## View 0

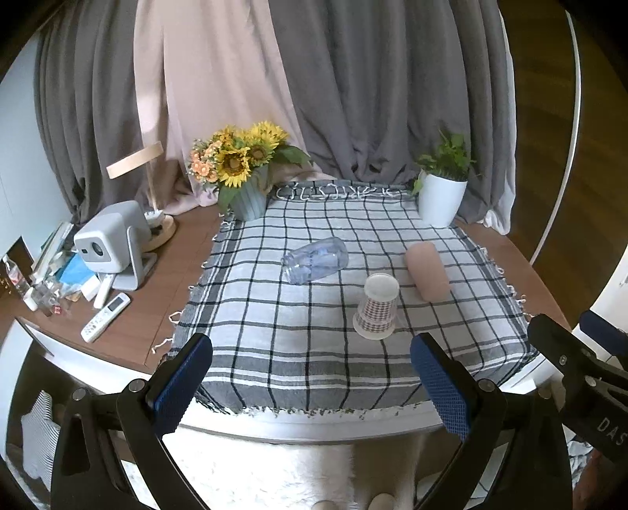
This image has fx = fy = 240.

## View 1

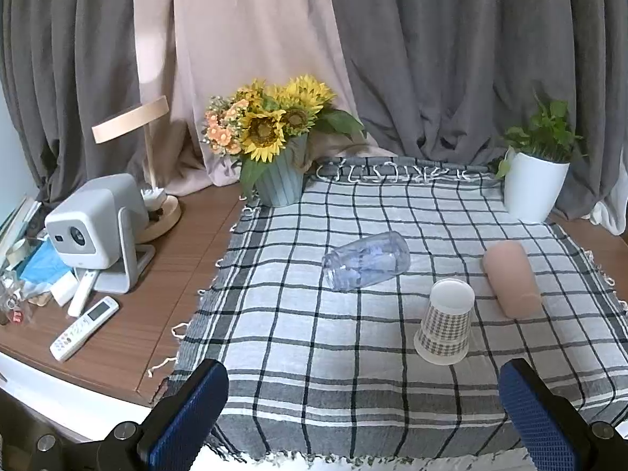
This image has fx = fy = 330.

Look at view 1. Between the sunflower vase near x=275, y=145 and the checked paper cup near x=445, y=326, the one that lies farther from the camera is the sunflower vase.
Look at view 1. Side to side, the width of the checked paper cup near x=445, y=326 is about 6cm.
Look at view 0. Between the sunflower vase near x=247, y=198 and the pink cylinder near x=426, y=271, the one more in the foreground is the pink cylinder.
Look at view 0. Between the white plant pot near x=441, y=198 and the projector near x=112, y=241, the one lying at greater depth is the white plant pot.
